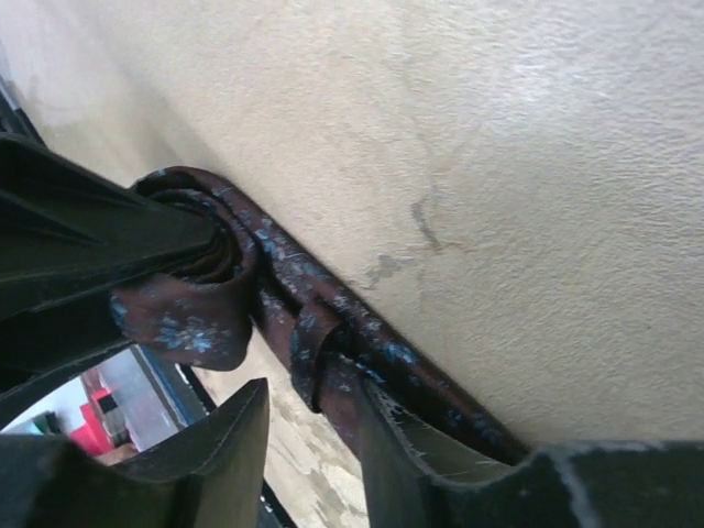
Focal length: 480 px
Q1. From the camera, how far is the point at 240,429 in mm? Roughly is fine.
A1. Maybe 93mm.

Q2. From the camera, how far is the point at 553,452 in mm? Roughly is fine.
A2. Maybe 34mm.

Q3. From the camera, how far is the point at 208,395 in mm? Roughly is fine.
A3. Maybe 334mm.

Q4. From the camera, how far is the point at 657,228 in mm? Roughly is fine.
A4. Maybe 77mm.

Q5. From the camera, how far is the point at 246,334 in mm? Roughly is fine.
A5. Maybe 172mm.

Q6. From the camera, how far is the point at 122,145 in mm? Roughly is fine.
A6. Maybe 256mm.

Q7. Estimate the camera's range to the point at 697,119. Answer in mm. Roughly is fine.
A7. The camera is 67mm from the point at 697,119.

